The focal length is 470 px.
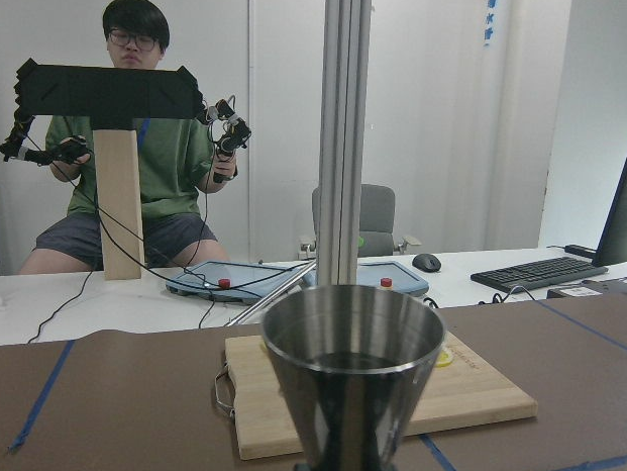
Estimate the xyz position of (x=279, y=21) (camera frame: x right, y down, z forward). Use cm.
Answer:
(-18.2, -113.3, 249.8)

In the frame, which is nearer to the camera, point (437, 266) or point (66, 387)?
point (66, 387)

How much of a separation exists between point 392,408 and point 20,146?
1.522 meters

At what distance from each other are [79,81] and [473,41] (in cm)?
227.5

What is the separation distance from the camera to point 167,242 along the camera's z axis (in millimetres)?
1527

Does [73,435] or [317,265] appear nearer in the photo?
[73,435]

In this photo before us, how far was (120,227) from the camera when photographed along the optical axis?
1239mm

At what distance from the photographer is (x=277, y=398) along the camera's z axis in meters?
0.517

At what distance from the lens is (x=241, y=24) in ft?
8.025

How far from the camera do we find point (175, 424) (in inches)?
19.62

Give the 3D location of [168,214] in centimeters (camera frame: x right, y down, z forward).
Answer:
(-49.8, -7.1, 160.7)

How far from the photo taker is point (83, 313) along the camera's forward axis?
1.039 meters

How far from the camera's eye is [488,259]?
5.108 ft

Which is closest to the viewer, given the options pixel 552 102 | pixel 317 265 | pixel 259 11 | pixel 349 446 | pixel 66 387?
pixel 349 446

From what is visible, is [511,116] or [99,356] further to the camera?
[511,116]

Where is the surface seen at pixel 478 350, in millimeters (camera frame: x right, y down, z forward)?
(239, 167, 682)

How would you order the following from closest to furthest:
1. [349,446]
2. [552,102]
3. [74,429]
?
[349,446], [74,429], [552,102]

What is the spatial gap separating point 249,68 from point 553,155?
5.285 ft

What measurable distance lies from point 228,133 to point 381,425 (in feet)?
4.117

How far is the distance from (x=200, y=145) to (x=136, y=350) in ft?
3.800

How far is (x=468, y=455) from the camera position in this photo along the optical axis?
45.9cm

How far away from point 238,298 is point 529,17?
218.7cm

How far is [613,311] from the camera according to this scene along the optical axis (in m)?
0.837
